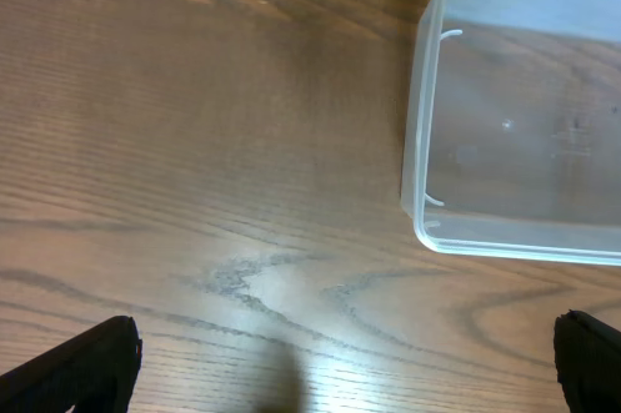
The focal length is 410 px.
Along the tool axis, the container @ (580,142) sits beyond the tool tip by 266 mm.
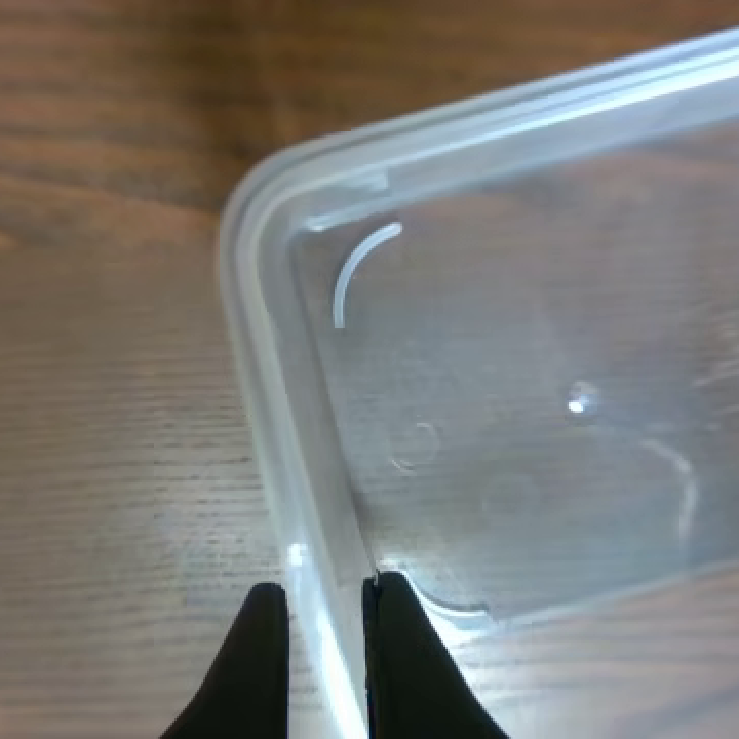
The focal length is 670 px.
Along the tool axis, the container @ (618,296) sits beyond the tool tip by 145 mm.
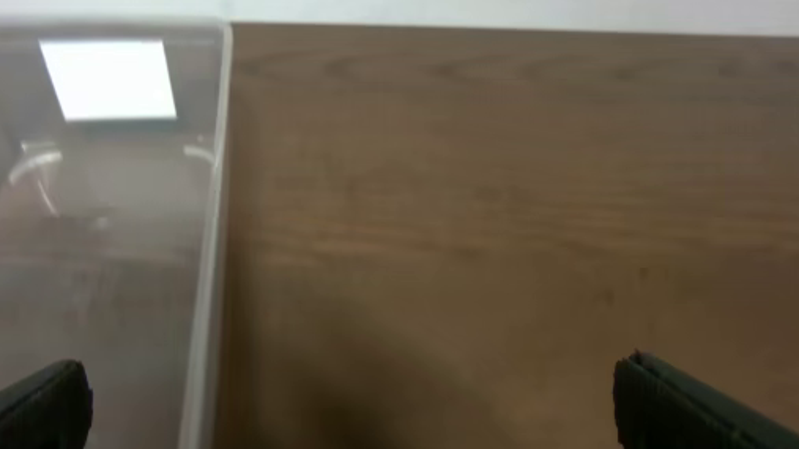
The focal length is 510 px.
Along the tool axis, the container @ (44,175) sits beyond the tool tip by 269 mm.
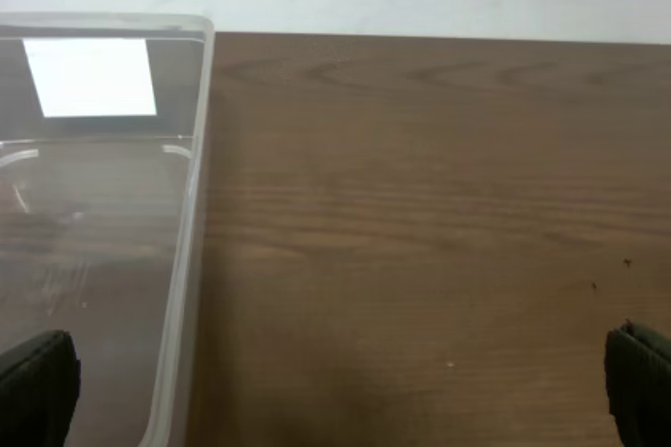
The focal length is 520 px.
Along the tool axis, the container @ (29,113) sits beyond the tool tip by 287 mm.
